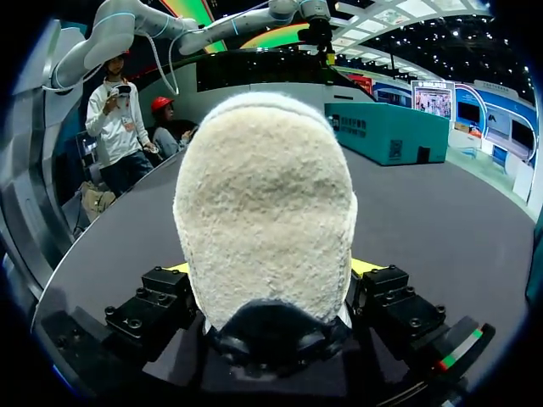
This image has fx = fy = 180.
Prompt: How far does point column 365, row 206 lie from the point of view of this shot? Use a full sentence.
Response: The image puts point column 365, row 206 at a depth of 214 mm.

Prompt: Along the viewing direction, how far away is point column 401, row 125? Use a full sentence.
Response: The camera's distance to point column 401, row 125 comes out to 307 mm.

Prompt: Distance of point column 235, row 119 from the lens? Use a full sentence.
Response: The camera's distance to point column 235, row 119 comes out to 49 mm.

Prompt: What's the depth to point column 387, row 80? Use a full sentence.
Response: The distance from the camera to point column 387, row 80 is 3878 mm.

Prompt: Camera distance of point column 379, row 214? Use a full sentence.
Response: Point column 379, row 214 is at a depth of 194 mm.

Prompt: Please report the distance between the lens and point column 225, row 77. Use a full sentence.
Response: The distance between the lens and point column 225, row 77 is 2042 mm.

